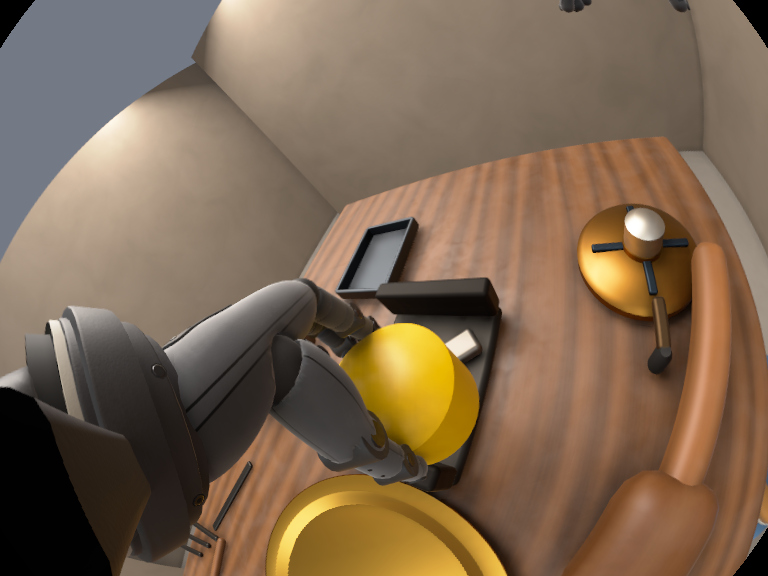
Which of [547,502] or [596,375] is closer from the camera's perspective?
[547,502]

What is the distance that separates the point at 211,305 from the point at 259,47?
205.9 cm

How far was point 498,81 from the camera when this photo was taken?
46.50 inches

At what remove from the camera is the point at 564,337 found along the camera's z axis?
258 mm

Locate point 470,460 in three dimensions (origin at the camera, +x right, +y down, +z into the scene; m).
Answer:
(0.092, 0.184, 0.241)

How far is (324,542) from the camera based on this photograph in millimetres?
244

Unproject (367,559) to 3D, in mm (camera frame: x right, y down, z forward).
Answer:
(-19, 321, 208)

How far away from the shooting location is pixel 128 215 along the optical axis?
1.330m

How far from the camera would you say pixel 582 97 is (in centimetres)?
101.2

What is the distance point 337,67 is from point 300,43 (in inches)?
13.34

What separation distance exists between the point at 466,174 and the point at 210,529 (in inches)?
39.20

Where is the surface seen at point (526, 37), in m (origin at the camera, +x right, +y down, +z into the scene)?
(0.765, -1.345, 0.874)

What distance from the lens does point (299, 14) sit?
3.487 feet

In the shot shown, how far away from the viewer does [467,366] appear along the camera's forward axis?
0.294m

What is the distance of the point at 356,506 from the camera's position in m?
0.263

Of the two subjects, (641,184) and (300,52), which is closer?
(641,184)

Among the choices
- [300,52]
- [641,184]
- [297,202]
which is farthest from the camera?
[297,202]

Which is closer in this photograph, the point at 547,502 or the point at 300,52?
the point at 547,502

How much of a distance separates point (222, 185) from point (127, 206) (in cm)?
85.7

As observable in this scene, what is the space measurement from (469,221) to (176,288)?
2.108 metres

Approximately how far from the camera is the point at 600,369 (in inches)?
8.36

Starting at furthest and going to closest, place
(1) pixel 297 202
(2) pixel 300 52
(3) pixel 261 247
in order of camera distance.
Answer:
(1) pixel 297 202 > (3) pixel 261 247 > (2) pixel 300 52

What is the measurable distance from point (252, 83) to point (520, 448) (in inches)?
102.83
